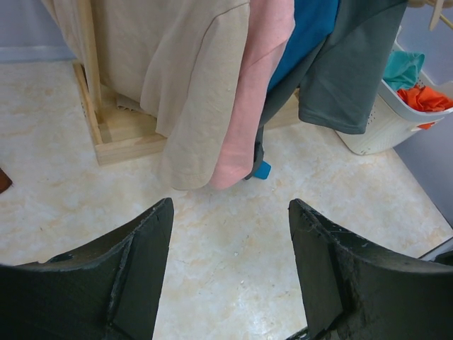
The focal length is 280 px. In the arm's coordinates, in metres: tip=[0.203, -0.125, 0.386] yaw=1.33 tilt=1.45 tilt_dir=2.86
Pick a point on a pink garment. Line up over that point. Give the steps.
Pink garment: at (271, 20)
Where the gripper would land: (172, 300)
Gap right in the image ≈ 0.032 m
Gap up in the image ≈ 0.175 m
Image right, in the arm's axes = (cos(yaw), sin(yaw)) = (cos(1.33), sin(1.33)) = (0.238, 0.971)
Image up, in the arm's axes = (-sin(yaw), cos(yaw)) = (-0.971, 0.238)
Move = gap right · image right + gap up · image up = 0.032 · (0.238, 0.971) + 0.175 · (-0.971, 0.238) = (-0.162, 0.073) m
Goal = tip + move = (0.203, -0.125) + (-0.162, 0.073) = (0.041, -0.052) m
Distance to move = √((-0.162)² + 0.073²) = 0.178 m
Lined up before the move (within 0.02 m)? 0.178 ≥ 0.02, so no
